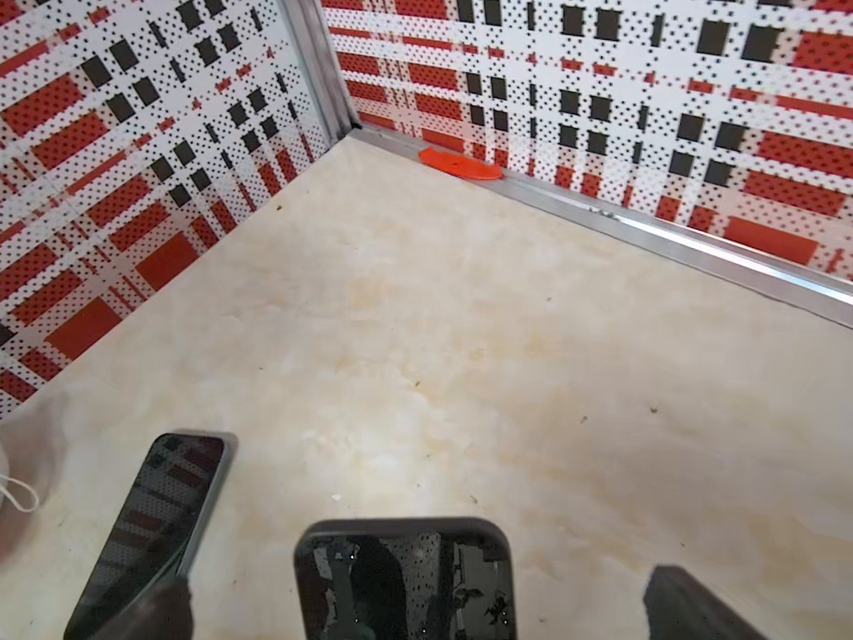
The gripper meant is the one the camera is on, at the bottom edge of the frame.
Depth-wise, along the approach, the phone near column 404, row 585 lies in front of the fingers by 40 mm.
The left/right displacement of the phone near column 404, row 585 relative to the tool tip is 3 mm left.
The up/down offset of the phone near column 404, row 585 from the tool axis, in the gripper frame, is 45 mm down.
